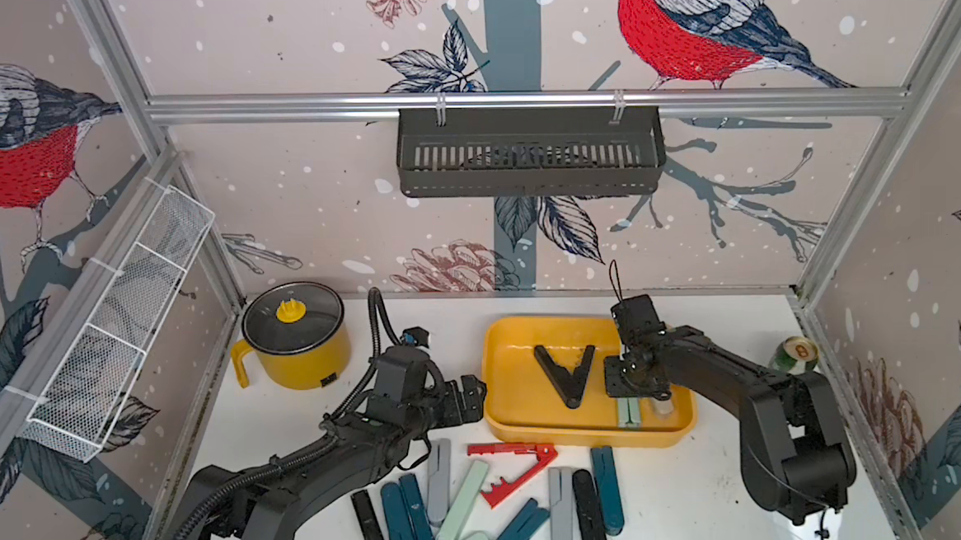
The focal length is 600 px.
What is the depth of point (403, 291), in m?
1.27
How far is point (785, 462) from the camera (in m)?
0.59
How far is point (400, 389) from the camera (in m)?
0.72
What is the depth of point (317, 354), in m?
1.00
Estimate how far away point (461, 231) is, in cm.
117.9
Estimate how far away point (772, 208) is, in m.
1.13
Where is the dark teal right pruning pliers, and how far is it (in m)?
(605, 473), 0.951 m
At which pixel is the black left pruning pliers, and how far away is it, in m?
(367, 517), 0.900 m
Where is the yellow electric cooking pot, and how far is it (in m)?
(297, 332), 1.018 m
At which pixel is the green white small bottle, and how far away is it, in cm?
(795, 354), 99.3 cm
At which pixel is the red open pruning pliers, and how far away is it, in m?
(503, 491), 0.939 m
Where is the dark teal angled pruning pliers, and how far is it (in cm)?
(531, 515), 91.0 cm
